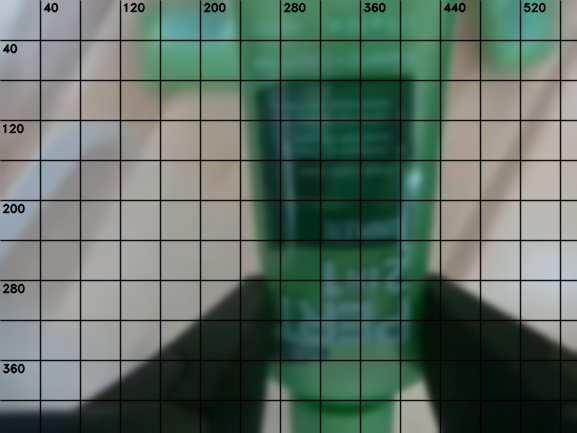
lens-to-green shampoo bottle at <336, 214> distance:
8.5 cm
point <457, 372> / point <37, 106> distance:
23.8 cm
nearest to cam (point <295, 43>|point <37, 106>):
point <295, 43>
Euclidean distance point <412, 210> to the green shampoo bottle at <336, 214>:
1.3 cm
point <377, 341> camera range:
9.1 cm
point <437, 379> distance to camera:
9.2 cm
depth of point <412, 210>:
8.7 cm
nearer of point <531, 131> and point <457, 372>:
point <457, 372>
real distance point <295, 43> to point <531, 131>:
27.6 cm
